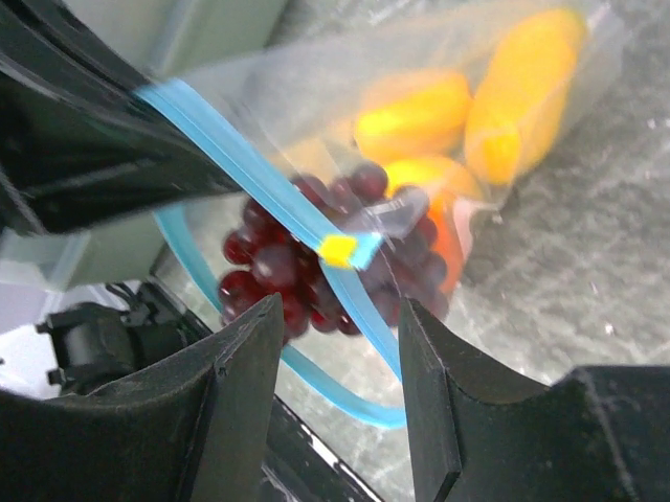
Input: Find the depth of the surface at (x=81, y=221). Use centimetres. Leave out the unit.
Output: 17.4
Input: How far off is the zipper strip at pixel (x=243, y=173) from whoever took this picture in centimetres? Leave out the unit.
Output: 16.8
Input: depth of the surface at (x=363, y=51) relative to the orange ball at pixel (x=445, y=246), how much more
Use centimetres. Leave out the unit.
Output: 18.7
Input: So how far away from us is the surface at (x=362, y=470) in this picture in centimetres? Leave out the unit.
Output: 40.1
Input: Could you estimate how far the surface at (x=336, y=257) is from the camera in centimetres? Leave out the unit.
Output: 17.1
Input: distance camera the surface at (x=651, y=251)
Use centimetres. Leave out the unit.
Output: 29.4
